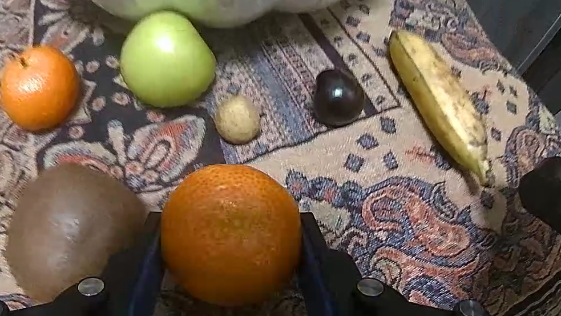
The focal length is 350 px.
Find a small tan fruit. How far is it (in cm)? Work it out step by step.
Pixel: (237, 118)
Edges: (223, 100), (252, 140)
Span in pixels = √((252 - 223)² + (140 - 100)²) = 49 px
Actual span ≈ 2.4 cm
Depth = focal length × actual span / span in pixels = 350 × 2.4 / 49 = 17.1 cm
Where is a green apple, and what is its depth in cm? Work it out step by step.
Pixel: (166, 59)
Edges: (136, 23), (193, 101)
Span in pixels = √((193 - 136)² + (101 - 23)²) = 97 px
Actual span ≈ 4.8 cm
Depth = focal length × actual span / span in pixels = 350 × 4.8 / 97 = 17.3 cm
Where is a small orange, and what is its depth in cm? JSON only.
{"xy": [39, 87], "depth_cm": 16.2}
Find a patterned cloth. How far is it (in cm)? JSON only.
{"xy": [404, 234], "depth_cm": 15.0}
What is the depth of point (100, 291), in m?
0.074
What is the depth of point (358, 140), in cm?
17.6
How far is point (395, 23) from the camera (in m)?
0.217
